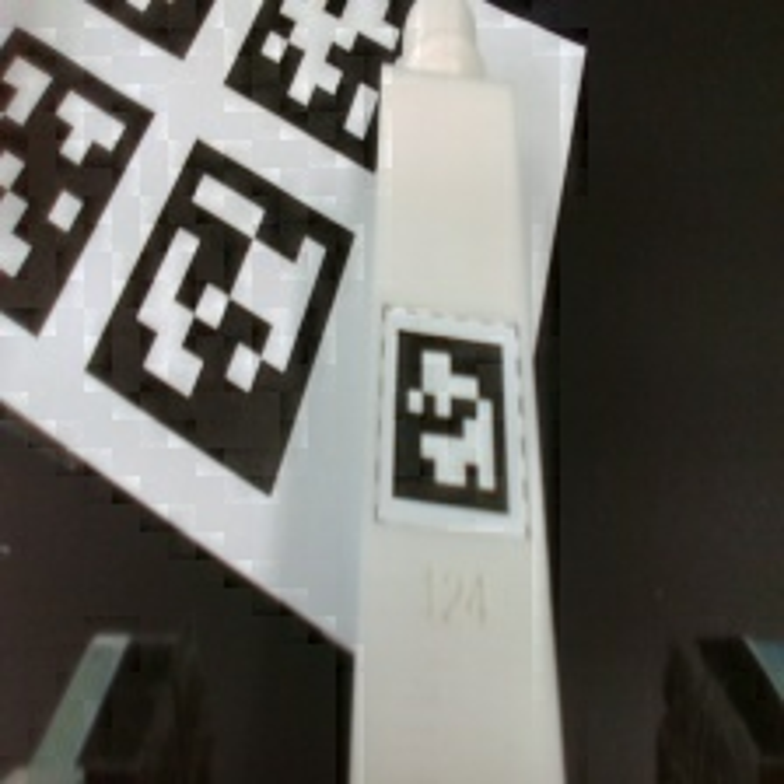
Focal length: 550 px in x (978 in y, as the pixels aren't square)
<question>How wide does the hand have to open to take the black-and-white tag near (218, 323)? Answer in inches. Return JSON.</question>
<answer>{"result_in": 1.9}</answer>
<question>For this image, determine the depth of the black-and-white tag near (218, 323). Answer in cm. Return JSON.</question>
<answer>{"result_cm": 13.6}</answer>
